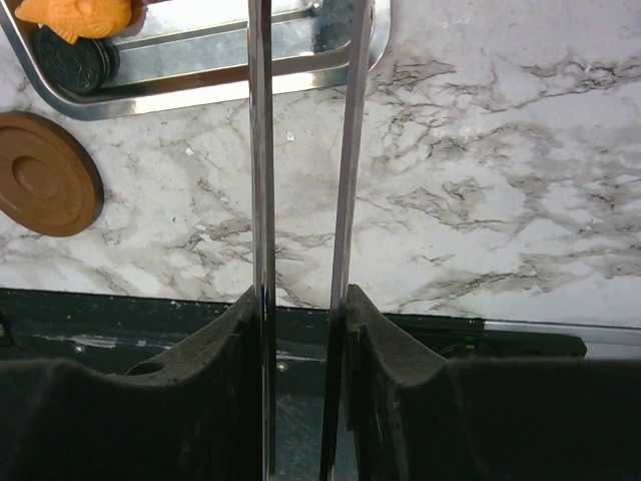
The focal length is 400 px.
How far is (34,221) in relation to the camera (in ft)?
1.148

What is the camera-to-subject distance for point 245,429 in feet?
0.278

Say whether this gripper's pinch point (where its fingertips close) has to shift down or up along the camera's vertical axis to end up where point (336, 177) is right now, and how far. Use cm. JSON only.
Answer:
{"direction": "up", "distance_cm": 6.7}

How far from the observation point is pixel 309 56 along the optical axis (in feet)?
0.840

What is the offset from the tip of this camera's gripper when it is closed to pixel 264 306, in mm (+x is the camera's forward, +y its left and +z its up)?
(-32, 10, -1)

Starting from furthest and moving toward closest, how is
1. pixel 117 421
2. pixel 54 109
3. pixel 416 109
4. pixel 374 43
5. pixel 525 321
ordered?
pixel 525 321 > pixel 54 109 > pixel 416 109 > pixel 374 43 > pixel 117 421

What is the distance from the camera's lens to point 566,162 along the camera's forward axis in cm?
27.0

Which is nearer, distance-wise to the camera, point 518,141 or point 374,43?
point 374,43

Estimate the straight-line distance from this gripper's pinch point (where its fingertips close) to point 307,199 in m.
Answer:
0.172

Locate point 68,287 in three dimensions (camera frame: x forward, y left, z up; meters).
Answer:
(0.405, 0.263, -0.046)

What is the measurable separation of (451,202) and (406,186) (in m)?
0.037

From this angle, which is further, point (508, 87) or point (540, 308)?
point (540, 308)

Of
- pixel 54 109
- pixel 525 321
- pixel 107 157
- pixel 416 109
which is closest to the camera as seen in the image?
pixel 416 109

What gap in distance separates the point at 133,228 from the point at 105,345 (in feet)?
0.563

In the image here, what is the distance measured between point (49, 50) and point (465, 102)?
282mm

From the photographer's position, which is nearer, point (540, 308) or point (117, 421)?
point (117, 421)

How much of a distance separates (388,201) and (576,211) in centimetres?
13.8

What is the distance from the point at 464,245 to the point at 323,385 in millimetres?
218

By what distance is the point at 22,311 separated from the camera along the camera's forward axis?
43.7cm

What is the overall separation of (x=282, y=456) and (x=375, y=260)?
333 millimetres

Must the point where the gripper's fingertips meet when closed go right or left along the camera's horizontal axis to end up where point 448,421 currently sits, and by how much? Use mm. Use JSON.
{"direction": "right", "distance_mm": 17}

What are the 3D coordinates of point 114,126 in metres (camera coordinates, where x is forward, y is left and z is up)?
(0.304, 0.161, 0.090)

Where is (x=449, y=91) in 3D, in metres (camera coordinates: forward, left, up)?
(0.257, -0.083, 0.099)

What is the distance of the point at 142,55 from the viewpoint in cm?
27.2

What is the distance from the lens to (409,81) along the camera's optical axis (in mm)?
257

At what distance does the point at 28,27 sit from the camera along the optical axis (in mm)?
265

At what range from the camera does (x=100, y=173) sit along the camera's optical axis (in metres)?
0.328
